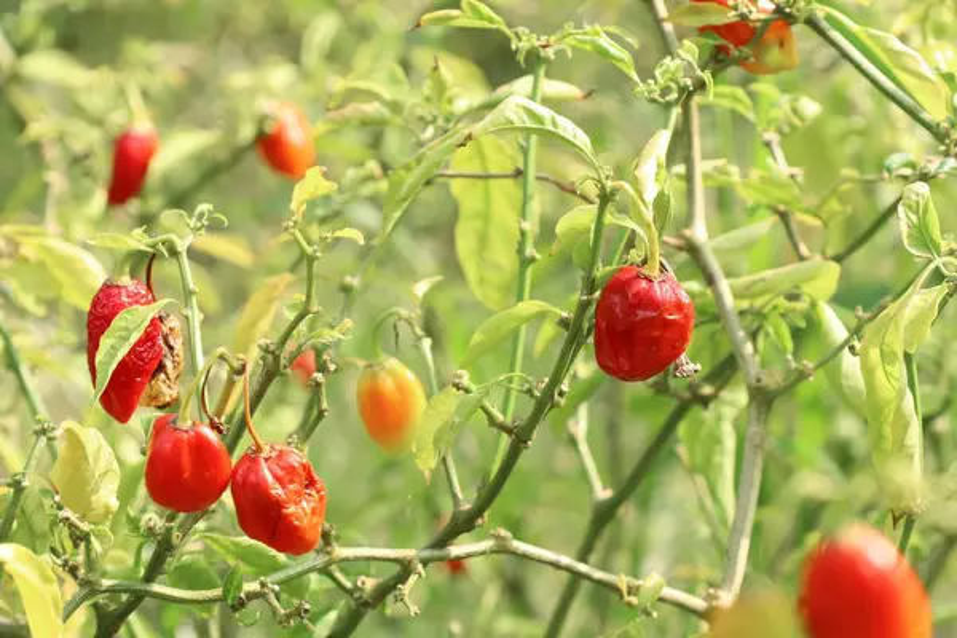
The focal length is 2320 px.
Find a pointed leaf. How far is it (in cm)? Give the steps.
Pixel: (487, 222)
Edges: (482, 137), (492, 308)
Size in the image = sqrt((492 - 482)**2 + (308 - 137)**2) = 171 px
True size ~ 5.9 cm
Depth = focal length * true size / size in the image = 2320 * 5.9 / 171 = 80.0 cm
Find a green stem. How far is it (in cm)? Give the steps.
Pixel: (525, 246)
Edges: (496, 466), (541, 55)
Size in the image = sqrt((541 - 496)**2 + (466 - 55)**2) = 413 px
True size ~ 13.7 cm
Depth = focal length * true size / size in the image = 2320 * 13.7 / 413 = 77.0 cm
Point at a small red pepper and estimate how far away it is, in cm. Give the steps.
Pixel: (278, 495)
Edges: (244, 377), (302, 552)
Size in the image = sqrt((302 - 244)**2 + (552 - 377)**2) = 184 px
True size ~ 5.5 cm
Depth = focal length * true size / size in the image = 2320 * 5.5 / 184 = 69.3 cm
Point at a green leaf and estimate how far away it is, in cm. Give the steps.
Pixel: (895, 391)
Edges: (892, 508), (921, 278)
Size in the image = sqrt((921 - 892)**2 + (508 - 278)**2) = 232 px
True size ~ 6.7 cm
Depth = focal length * true size / size in the image = 2320 * 6.7 / 232 = 67.0 cm
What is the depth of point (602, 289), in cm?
67.0
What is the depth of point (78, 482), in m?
0.692
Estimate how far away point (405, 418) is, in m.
0.804
